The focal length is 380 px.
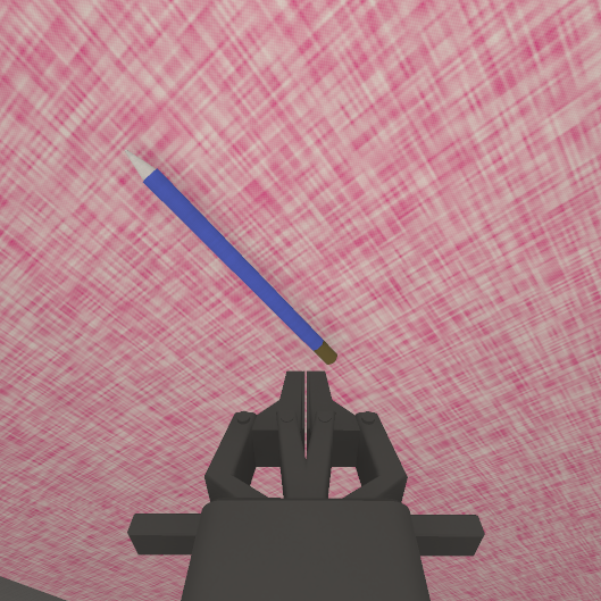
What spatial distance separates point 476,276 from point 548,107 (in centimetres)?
7.9

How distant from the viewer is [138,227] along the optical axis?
186 mm

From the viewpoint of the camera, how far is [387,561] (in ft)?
0.263

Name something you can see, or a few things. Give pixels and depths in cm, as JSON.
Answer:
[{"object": "pen", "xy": [230, 256], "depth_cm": 18.4}]

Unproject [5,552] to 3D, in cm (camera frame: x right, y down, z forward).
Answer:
(-30.2, 25.8, 38.7)

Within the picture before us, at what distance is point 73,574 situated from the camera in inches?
16.22

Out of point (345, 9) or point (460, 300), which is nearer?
point (345, 9)

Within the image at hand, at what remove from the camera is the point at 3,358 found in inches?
9.32

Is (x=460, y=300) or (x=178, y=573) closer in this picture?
(x=460, y=300)

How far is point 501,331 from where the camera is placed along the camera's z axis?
0.703 feet

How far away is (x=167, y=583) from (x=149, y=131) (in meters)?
0.473

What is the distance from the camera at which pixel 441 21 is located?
13.8cm

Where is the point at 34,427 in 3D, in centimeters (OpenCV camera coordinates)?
(-19.2, 9.2, 27.4)

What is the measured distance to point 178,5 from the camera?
0.452 feet

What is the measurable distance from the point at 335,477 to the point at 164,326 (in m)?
0.184

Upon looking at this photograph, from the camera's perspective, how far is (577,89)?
0.486 ft

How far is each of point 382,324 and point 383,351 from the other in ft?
0.068

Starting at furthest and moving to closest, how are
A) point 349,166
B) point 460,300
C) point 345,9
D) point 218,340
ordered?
point 218,340 > point 460,300 > point 349,166 > point 345,9
